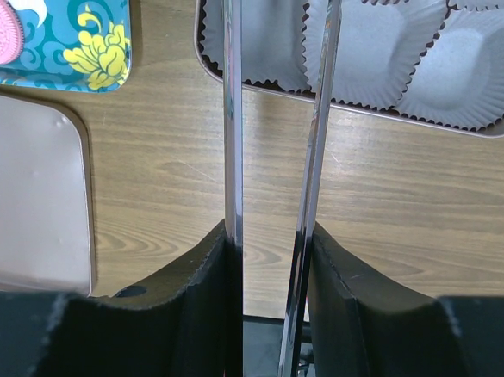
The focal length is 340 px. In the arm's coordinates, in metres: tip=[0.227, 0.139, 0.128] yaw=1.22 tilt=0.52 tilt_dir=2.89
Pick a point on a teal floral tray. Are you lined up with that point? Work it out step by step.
Teal floral tray: at (77, 39)
Spot straight below the gripper: (275, 174)
Offset right in the image ≈ -0.131 m
Offset up in the image ≈ 0.095 m
Image right, in the arm's axes = (cos(yaw), sin(yaw)) = (cos(1.22), sin(1.22)) = (0.344, 0.939)
Image up, in the arm's axes = (-sin(yaw), cos(yaw)) = (-0.939, 0.344)
Move = offset right × image right + offset up × image up = -0.131 × (0.344, 0.939) + 0.095 × (-0.939, 0.344) = (-0.134, -0.090) m
Target = tip + move = (0.227, 0.139) + (-0.134, -0.090) = (0.093, 0.049) m
Length of the move = √((-0.134)² + (-0.090)²) = 0.161 m
Lined up (within 0.02 m)? 0.161 ≥ 0.02, so no
